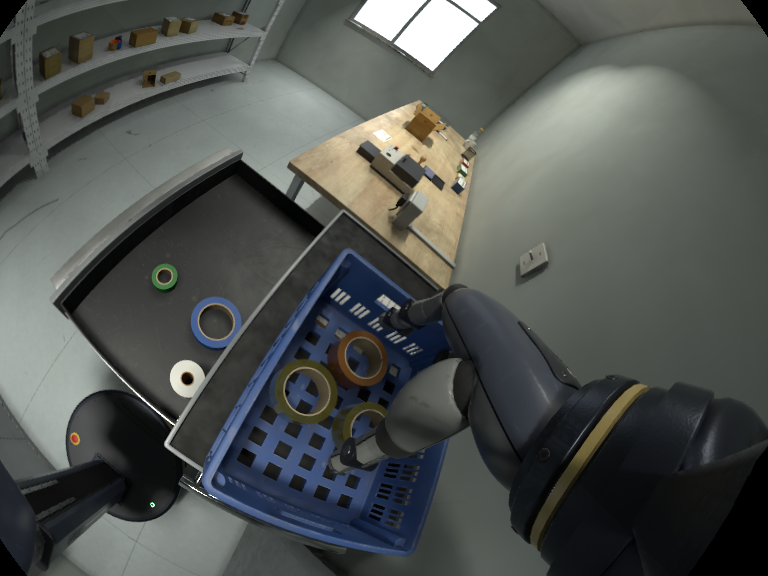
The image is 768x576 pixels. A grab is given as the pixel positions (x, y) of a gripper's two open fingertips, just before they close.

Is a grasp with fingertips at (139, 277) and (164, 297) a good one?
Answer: No

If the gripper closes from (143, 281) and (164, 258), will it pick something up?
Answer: No

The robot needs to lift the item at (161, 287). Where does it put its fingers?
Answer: [[149, 283], [181, 275]]

